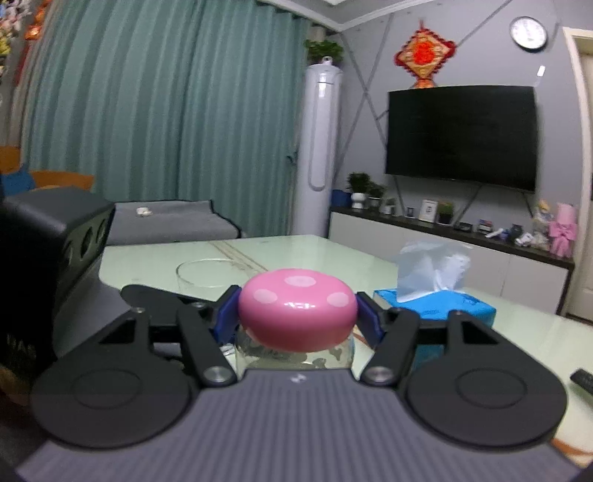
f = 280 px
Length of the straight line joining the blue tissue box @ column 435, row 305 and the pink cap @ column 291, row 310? The distance is about 22.8 centimetres.
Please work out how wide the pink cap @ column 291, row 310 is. Probably around 5.3 centimetres.
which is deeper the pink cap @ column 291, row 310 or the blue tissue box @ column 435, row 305 The more distant is the blue tissue box.
